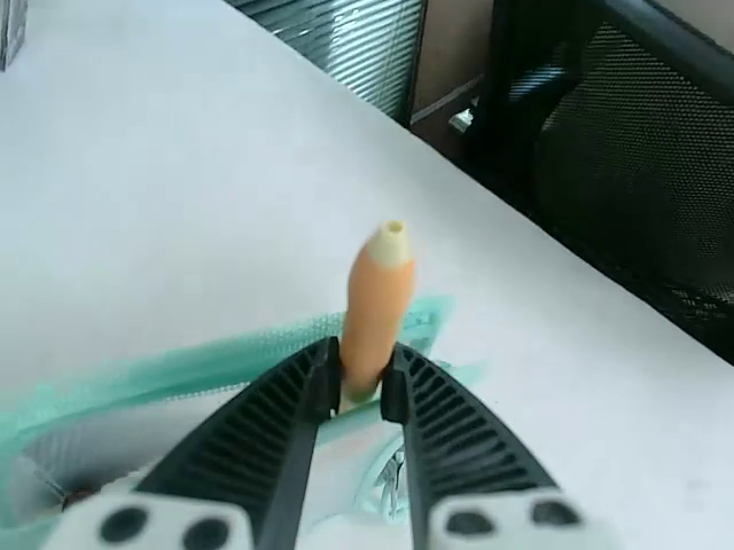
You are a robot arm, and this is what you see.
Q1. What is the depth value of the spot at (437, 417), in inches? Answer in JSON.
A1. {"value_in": 4.2}

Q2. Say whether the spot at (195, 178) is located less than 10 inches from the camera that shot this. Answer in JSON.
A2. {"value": false}

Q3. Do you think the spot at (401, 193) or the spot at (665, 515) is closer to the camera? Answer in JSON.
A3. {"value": "spot at (665, 515)"}

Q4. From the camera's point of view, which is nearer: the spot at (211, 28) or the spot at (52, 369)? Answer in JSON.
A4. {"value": "spot at (52, 369)"}

